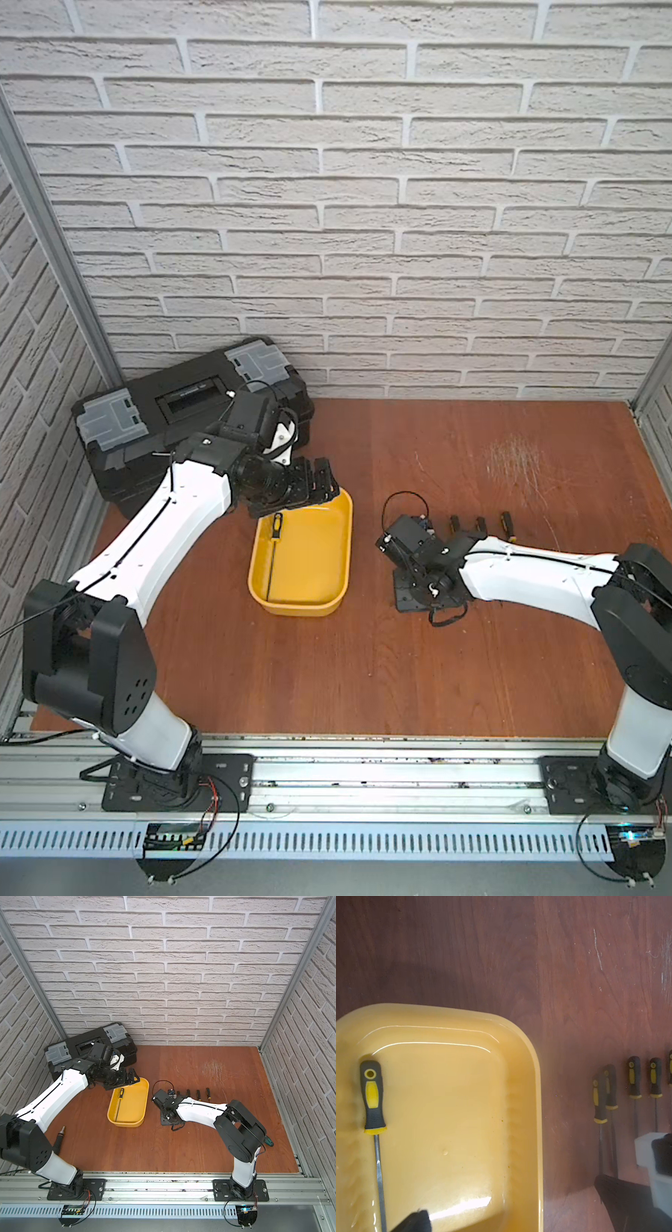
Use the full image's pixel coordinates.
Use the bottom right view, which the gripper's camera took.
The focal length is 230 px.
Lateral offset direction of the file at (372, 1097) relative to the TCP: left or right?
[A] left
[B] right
A
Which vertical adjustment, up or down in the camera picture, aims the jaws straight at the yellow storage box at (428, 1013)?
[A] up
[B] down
A
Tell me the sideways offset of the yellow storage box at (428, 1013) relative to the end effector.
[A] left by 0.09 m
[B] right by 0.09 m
A
